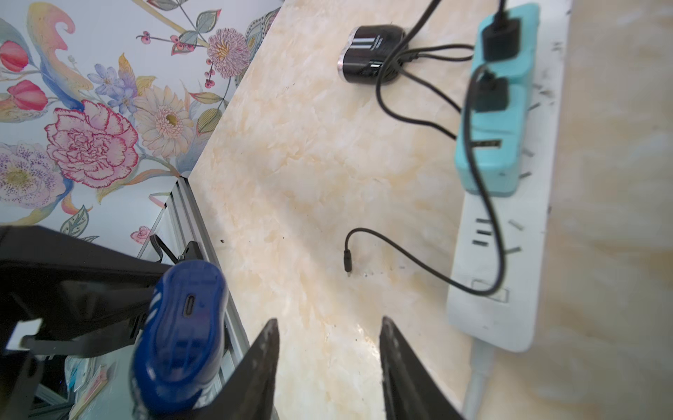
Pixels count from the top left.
Operator: Depth of the spot at 182,86 from the viewer?
Robot: Approx. 48.3 cm.
Operator: Quick one: depth of the spot at 251,146?
Robot: Approx. 38.8 cm.
Operator: How far back from the lens is the spot at 605,23?
Robot: Approx. 14.9 cm.
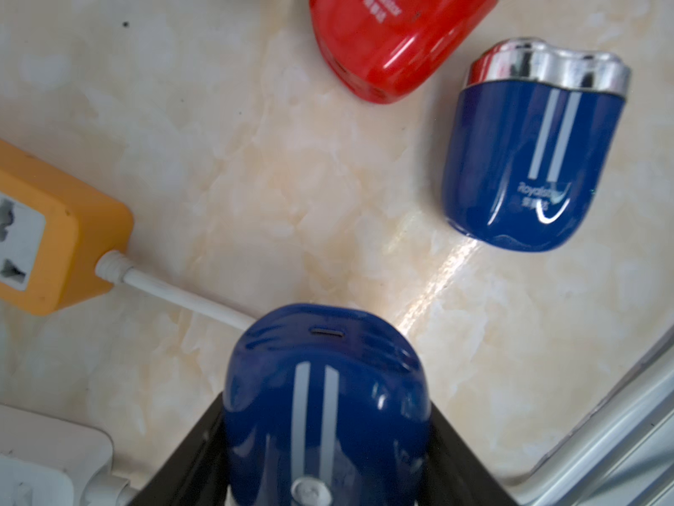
Operator: Depth of the spot at 579,265 from the viewer?
Robot: Approx. 14.3 cm.
Operator: Quick one: depth of the spot at 160,398?
Robot: Approx. 15.5 cm.
Operator: How far back from the lens is the spot at 461,183?
Robot: Approx. 11.3 cm.
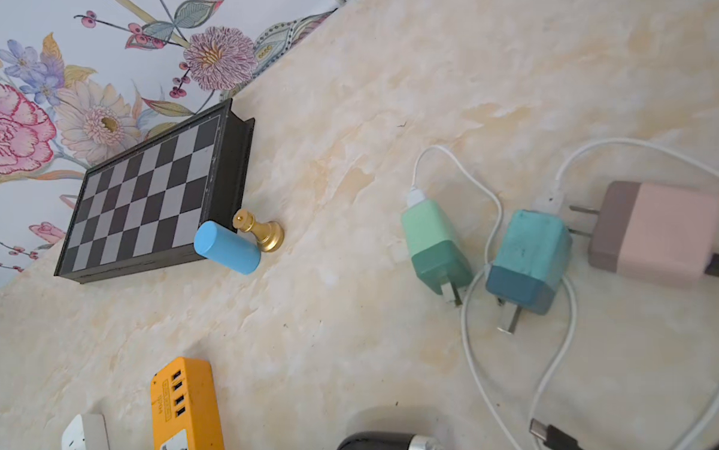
Operator: Depth of the spot at 303,63 from the viewer?
Robot: Approx. 46.3 cm.
Operator: Quick one: depth of the spot at 108,159?
Robot: Approx. 56.7 cm.
Operator: How far back from the lens is the spot at 382,211?
Robot: Approx. 33.1 cm.
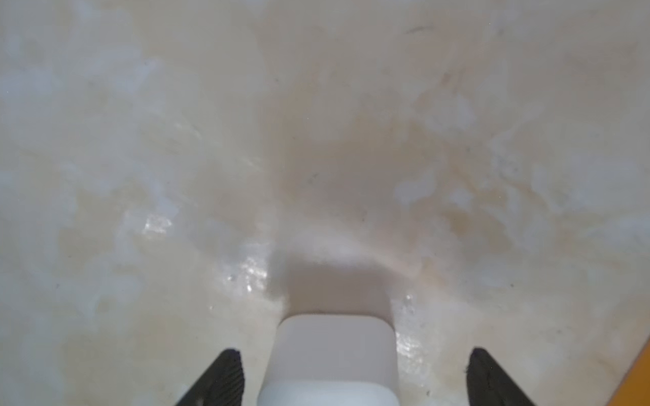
Operator: Depth of the spot at 121,316 from the viewer?
Robot: Approx. 12.6 cm.
Operator: Quick one: depth of the spot at 170,290?
Robot: Approx. 12.0 cm.
Operator: How far back from the lens is the spot at 184,294?
Robot: Approx. 12.0 cm.
